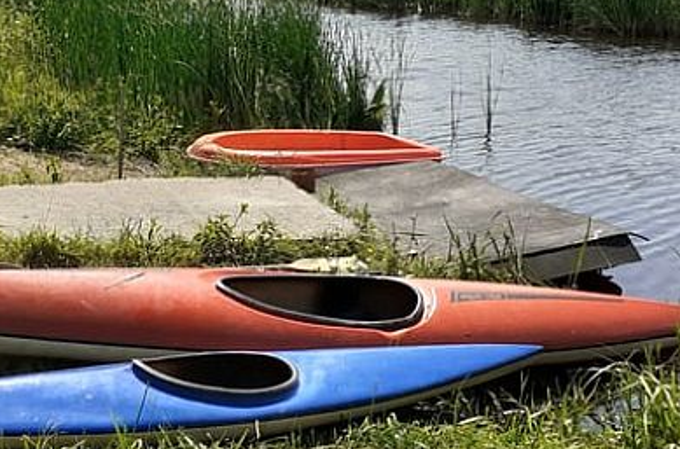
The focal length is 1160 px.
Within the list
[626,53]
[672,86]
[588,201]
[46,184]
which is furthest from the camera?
[626,53]

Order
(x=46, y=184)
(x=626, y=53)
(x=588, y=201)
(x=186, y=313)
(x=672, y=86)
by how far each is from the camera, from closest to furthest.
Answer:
(x=186, y=313) → (x=46, y=184) → (x=588, y=201) → (x=672, y=86) → (x=626, y=53)

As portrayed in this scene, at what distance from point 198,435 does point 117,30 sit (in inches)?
236

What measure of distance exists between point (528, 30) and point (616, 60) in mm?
4329

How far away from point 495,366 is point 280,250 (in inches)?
63.2

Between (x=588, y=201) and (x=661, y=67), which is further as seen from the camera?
(x=661, y=67)

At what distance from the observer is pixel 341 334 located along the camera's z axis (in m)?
3.93

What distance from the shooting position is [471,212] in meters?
6.08

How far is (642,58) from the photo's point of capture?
15932 mm

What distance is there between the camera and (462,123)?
10.8 meters

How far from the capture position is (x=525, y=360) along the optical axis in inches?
160

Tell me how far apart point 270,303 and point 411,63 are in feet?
36.2

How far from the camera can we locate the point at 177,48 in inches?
336

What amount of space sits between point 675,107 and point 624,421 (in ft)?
29.2

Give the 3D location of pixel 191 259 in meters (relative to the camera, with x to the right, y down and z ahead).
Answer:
(-0.65, 0.15, 5.08)

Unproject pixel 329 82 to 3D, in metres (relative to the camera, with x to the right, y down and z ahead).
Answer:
(-0.08, -1.05, 8.54)

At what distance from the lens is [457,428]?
3.52 meters

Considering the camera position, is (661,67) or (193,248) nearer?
(193,248)

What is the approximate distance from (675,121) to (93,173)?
6117 mm

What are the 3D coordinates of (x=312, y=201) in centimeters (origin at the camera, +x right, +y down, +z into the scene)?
(-15, -12, 614)

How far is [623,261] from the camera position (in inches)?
219

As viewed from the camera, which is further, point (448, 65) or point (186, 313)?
point (448, 65)

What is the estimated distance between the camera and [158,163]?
7588mm
